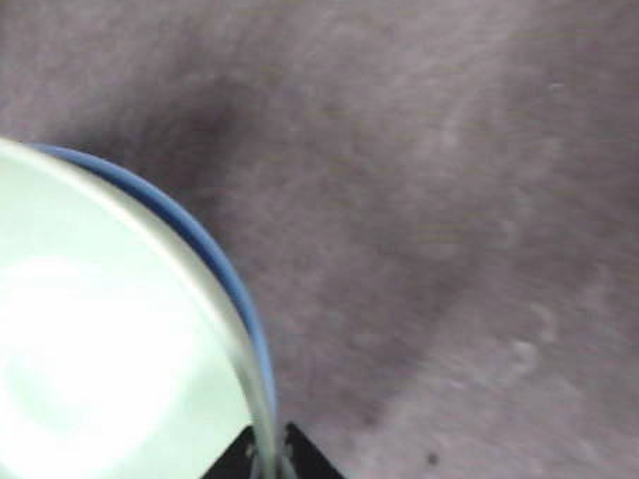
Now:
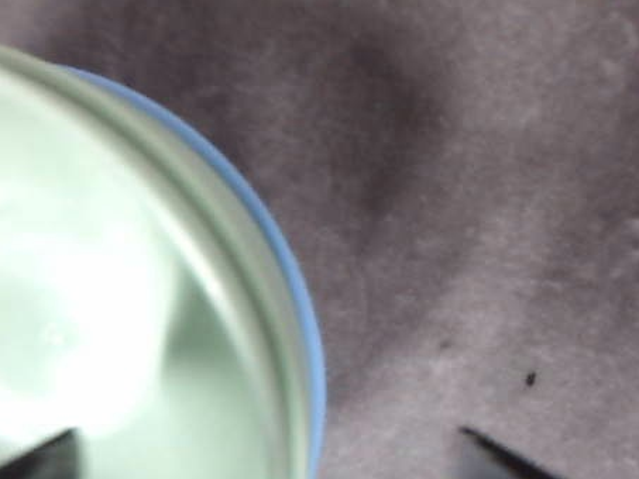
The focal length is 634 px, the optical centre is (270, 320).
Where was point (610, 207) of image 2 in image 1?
[502, 329]
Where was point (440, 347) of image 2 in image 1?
[364, 423]
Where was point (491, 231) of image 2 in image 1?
[412, 336]
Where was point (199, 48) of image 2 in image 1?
[202, 159]
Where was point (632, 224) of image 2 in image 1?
[518, 345]
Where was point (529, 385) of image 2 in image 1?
[431, 464]
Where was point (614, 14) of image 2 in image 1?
[512, 189]
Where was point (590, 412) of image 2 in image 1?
out of view
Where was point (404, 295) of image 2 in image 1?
[339, 376]
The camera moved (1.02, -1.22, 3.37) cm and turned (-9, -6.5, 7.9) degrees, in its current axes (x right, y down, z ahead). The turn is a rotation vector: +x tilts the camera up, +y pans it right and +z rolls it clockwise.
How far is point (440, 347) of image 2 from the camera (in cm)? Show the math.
In image 1: (364, 423)
Lens distortion: small
Corrected for the turn = (364, 423) rotated by (9, 6.5, -7.9) degrees = (444, 305)
Shift in y = 305 − 347 = -42 px
Pixels from centre = 305 − 320 = -15 px
Depth = (focal length × move down − pixels from centre × move ahead) / shift = (634 × (-1.22) − (-15) × 3.37) / (-42) = (-773.48 − (-50.55)) / (-42) = -722.93 / (-42) = 17.2 cm
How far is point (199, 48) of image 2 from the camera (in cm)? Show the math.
In image 1: (202, 159)
Lens distortion: small
Corrected for the turn = (202, 159) rotated by (9, 6.5, -7.9) degrees = (243, 56)
Shift in x = 243 − 199 = 44 px
Pixels from centre = 243 − 270 = -27 px
Depth = (focal length × move right − pixels from centre × move ahead) / shift = (634 × 1.02 − (-27) × 3.37) / 44 = (646.68 − (-90.99)) / 44 = 737.67 / 44 = 16.8 cm
